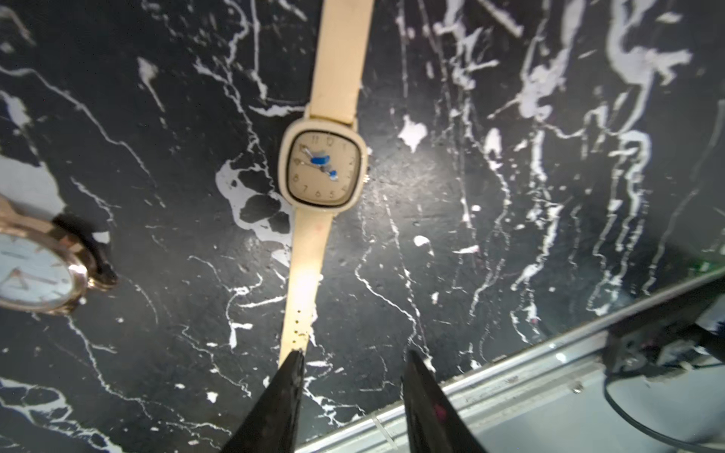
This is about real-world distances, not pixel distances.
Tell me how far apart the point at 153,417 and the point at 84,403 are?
35 millimetres

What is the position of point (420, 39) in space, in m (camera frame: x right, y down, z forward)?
(0.022, -0.059, 0.088)

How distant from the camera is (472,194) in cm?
12.2

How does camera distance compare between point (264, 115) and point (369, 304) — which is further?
point (369, 304)

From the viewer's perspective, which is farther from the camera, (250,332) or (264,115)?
(250,332)

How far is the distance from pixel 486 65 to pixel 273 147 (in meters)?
0.085

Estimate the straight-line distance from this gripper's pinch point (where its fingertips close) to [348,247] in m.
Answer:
0.048

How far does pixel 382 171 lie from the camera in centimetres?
10.8

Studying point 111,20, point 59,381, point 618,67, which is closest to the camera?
point 111,20

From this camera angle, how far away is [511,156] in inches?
4.56

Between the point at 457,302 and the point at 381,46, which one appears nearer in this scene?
the point at 381,46

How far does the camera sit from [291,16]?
0.259 feet

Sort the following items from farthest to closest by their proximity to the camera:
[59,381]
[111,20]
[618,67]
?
[59,381] → [618,67] → [111,20]

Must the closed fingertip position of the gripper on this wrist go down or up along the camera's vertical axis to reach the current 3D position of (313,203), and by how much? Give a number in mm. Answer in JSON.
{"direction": "up", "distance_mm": 58}

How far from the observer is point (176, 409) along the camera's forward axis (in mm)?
155

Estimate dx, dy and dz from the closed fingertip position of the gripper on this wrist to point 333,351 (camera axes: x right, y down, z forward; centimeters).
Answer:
(-1.5, 2.4, 6.1)

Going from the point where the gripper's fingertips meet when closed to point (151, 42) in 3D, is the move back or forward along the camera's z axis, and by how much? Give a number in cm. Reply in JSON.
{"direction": "back", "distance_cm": 1.9}

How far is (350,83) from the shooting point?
0.087m

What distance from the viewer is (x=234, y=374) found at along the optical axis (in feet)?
0.490

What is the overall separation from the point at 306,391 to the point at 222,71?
0.576 ft

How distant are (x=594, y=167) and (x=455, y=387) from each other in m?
0.171

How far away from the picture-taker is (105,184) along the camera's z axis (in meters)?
0.091

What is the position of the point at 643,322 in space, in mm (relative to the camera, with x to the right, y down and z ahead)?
(223, 73, 197)

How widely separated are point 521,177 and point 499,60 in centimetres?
5.2

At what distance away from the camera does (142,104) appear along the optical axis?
82 mm

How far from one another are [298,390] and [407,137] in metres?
0.096

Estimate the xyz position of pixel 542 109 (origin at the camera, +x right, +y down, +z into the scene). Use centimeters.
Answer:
(7.9, -4.5, 10.8)
